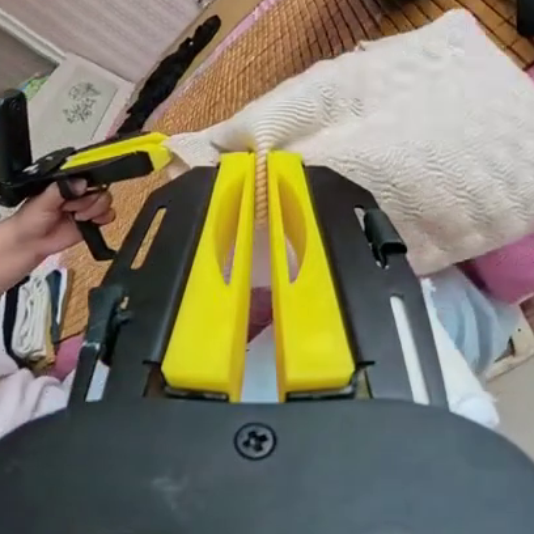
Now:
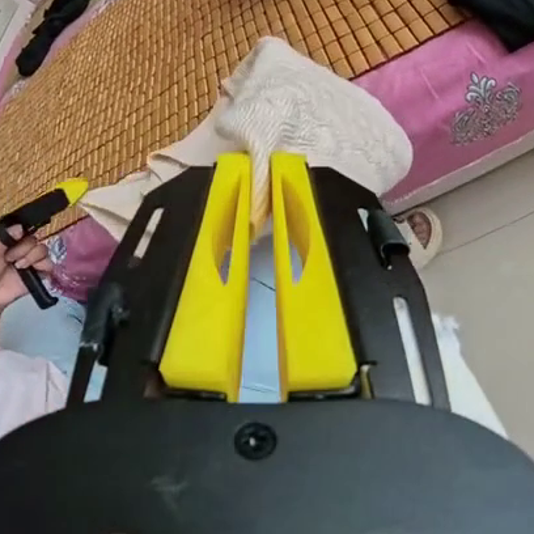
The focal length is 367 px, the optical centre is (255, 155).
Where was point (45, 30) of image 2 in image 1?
[139, 109]
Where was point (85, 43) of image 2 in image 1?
[170, 121]
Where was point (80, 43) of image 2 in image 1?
[166, 121]
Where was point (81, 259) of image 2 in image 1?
hidden
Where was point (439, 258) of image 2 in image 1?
out of view
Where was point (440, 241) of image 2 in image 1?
out of view
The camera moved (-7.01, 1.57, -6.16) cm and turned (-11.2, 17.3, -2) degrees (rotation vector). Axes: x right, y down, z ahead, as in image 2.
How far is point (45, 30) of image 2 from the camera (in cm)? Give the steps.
In image 1: (139, 109)
Lens distortion: too large to triangulate
Estimated depth ≈ 144.7 cm
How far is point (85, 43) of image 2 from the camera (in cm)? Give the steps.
In image 1: (170, 121)
Lens distortion: too large to triangulate
Estimated depth ≈ 116.8 cm
